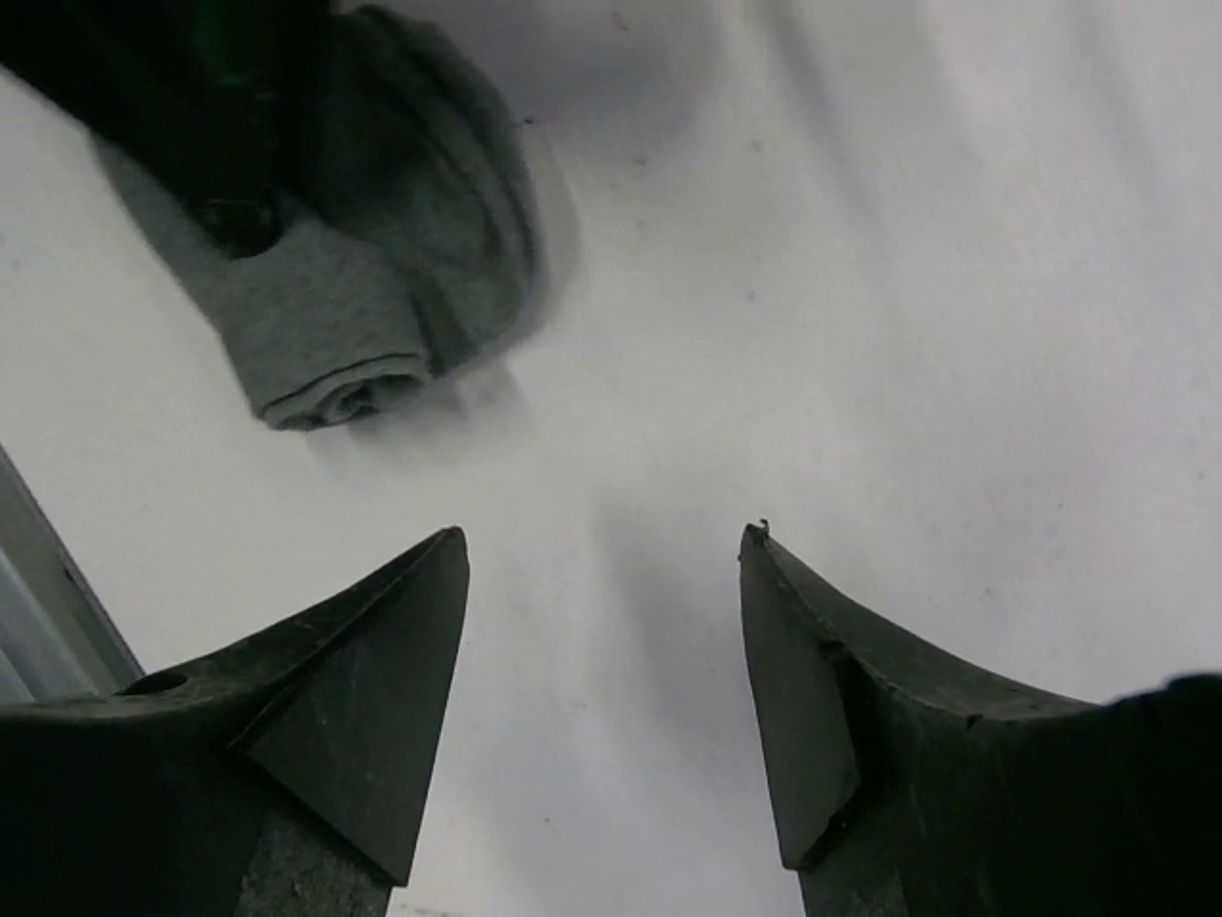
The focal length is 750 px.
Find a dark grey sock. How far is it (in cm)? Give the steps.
Pixel: (413, 167)
Edge pixels: (345, 231), (506, 111)
Apparent size = sqrt((506 - 345)**2 + (231 - 111)**2) = 201 px
Real size ~ 5.4 cm
Distance from the camera = focal length * real size / apparent size = 750 * 5.4 / 201 = 20.1 cm
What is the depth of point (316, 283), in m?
0.179
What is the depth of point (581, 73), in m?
0.201
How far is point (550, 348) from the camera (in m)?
0.214
